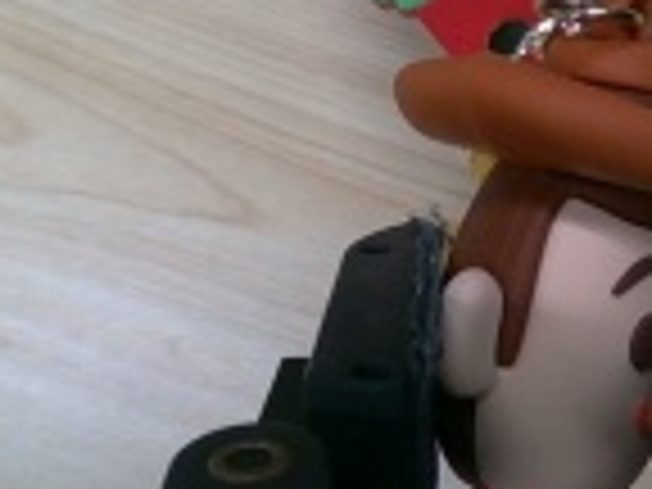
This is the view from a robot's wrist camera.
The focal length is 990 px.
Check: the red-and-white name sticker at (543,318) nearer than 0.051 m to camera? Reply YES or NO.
I can't see the red-and-white name sticker here.
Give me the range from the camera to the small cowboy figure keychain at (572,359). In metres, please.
~0.088 m
